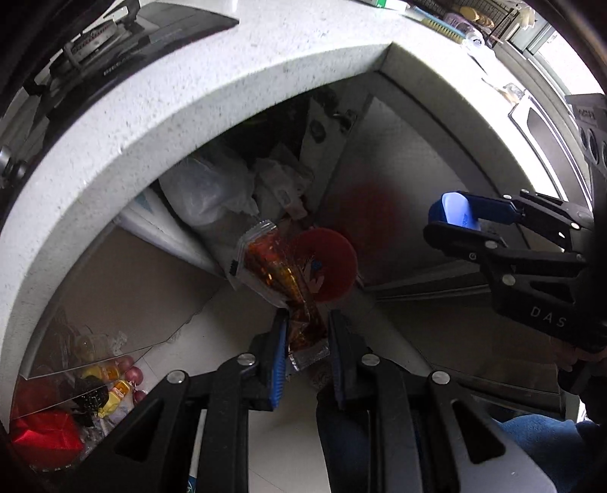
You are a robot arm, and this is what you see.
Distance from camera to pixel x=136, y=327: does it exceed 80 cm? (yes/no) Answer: no
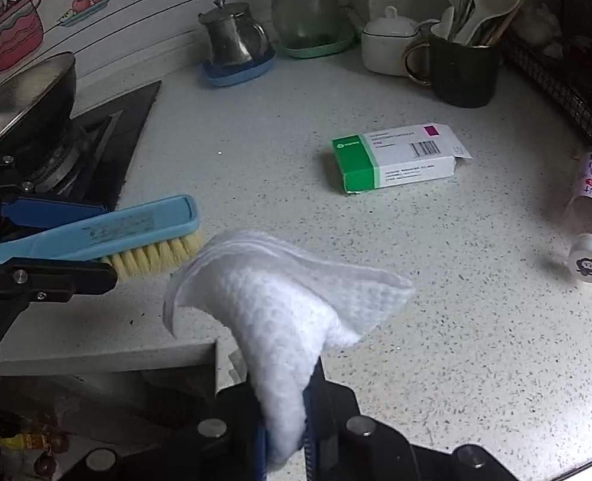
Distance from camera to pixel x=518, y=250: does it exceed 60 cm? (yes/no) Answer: no
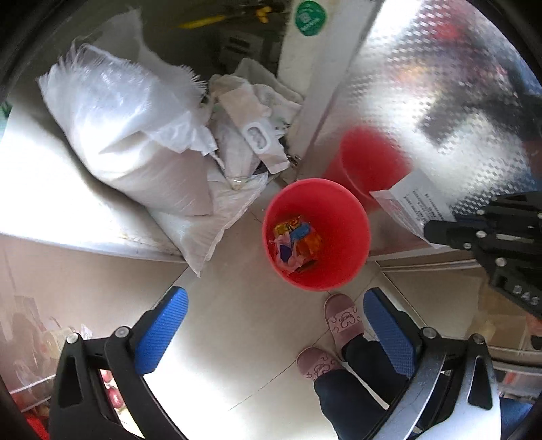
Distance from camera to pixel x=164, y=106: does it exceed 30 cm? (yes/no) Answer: no
